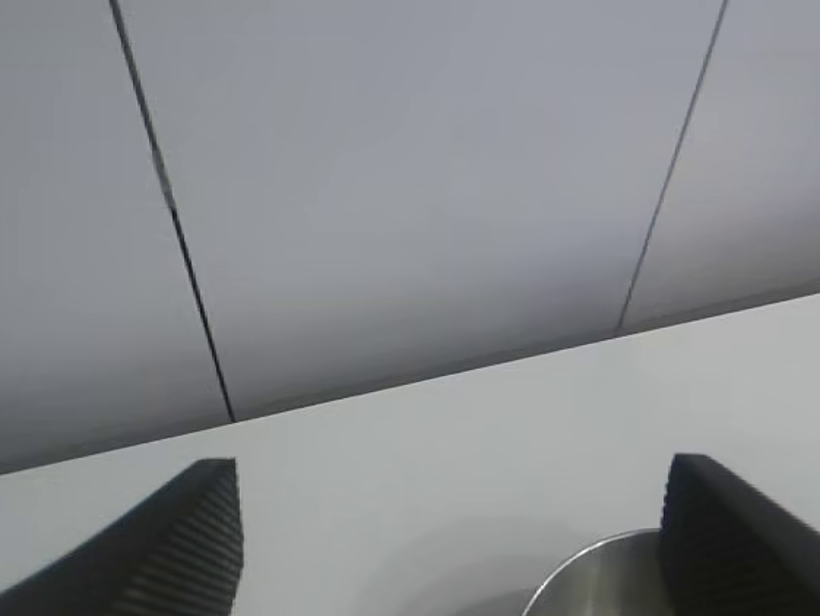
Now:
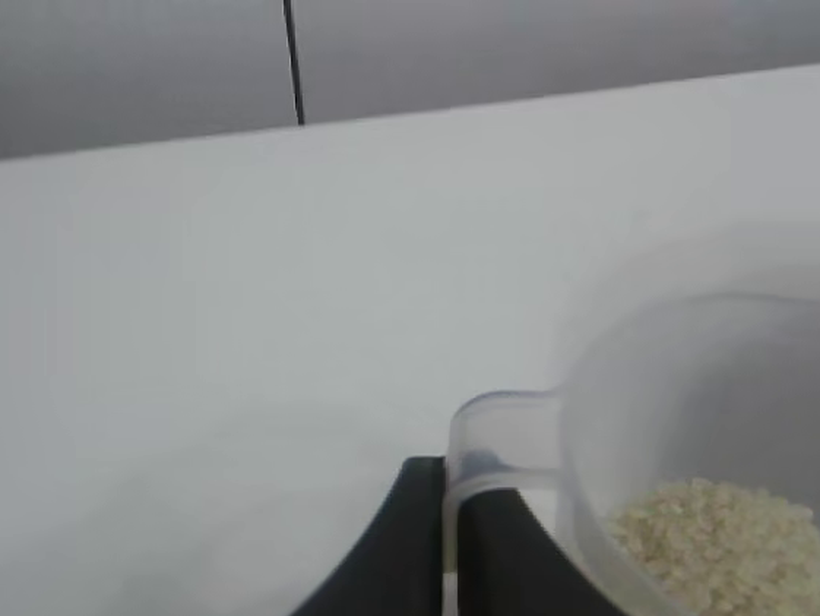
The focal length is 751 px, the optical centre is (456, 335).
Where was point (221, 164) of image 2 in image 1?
[148, 479]
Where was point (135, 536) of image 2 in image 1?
out of view
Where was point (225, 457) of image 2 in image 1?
out of view
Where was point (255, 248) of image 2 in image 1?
hidden
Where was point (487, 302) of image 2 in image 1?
[302, 604]
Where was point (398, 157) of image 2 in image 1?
[264, 466]
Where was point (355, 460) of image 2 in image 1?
out of view
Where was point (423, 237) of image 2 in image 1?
[271, 547]
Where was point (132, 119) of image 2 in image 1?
[89, 393]
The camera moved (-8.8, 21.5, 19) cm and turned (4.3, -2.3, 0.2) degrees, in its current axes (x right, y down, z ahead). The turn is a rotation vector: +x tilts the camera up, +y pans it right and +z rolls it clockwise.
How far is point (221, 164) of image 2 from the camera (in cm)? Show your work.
In image 1: (148, 479)
Lens distortion: small
Corrected for the turn = (148, 479) rotated by (-4.3, 2.3, -0.2) degrees = (178, 537)
Parallax in y = 537 − 164 = 373 px
Pixels from centre = 537 − 335 = 202 px
Depth = (focal length × move down − pixels from centre × move ahead) ÷ parallax = (751 × 21.5 − 202 × 19) ÷ 373 = (16146.5 − 3838) ÷ 373 = 12308.5 ÷ 373 = 33.0 cm
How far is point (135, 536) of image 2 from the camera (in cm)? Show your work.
In image 1: out of view, so can't triangulate
Estimated depth ≈ 19.9 cm
